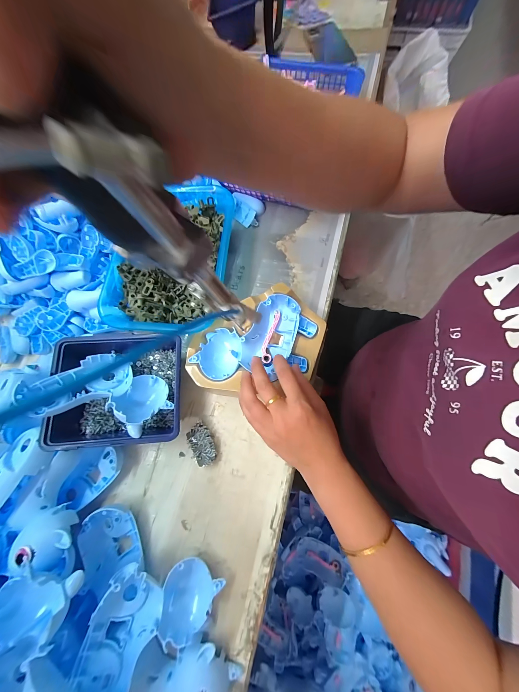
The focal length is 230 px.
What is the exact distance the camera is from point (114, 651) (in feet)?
0.840

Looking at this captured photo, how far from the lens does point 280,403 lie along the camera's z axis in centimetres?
24.9

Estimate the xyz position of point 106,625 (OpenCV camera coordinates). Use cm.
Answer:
(-17.1, 31.2, 25.8)

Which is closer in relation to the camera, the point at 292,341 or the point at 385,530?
the point at 385,530

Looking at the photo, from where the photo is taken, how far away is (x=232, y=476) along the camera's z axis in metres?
0.322

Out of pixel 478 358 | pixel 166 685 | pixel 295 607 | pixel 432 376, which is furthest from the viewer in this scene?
pixel 295 607

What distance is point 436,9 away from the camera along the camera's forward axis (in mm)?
875

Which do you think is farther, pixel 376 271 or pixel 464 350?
pixel 376 271

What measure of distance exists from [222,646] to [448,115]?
59.4 cm

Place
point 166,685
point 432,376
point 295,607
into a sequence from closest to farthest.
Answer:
point 432,376
point 166,685
point 295,607

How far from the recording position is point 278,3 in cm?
56.5

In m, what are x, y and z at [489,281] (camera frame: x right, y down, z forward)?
(0.169, -0.048, 0.170)

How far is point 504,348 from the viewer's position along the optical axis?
0.160 metres

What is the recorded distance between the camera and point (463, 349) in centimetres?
17.9

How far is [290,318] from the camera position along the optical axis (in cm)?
33.6

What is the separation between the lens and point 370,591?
8.76 inches

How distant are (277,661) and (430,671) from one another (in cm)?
58.2

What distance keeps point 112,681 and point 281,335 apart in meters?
0.427

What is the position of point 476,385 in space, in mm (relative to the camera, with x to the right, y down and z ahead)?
(154, 28, 164)

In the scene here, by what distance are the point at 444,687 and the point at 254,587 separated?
0.617 ft

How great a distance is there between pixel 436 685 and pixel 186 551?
0.263m

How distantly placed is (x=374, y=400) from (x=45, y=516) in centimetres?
44.3

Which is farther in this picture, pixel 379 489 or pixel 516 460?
pixel 379 489
